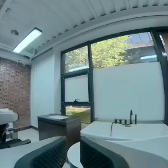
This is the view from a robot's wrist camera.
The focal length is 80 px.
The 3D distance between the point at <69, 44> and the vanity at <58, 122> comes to 3.01 metres.
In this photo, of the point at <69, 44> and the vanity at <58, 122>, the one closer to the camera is the vanity at <58, 122>.
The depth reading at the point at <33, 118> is 3.57 metres.
